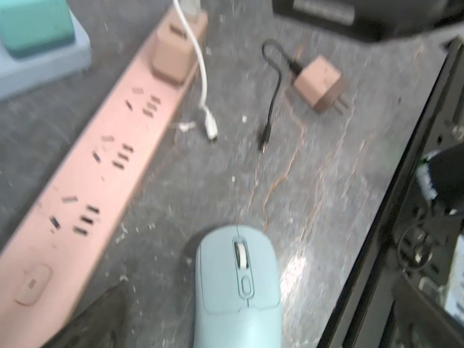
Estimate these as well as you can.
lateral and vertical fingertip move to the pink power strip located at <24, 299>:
Left: 0.121 m and down: 0.049 m
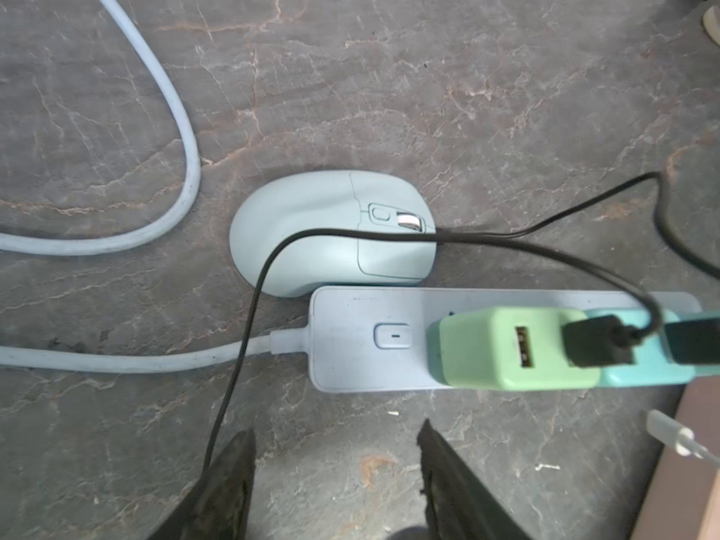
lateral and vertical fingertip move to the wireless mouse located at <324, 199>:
Left: 0.005 m and up: 0.052 m
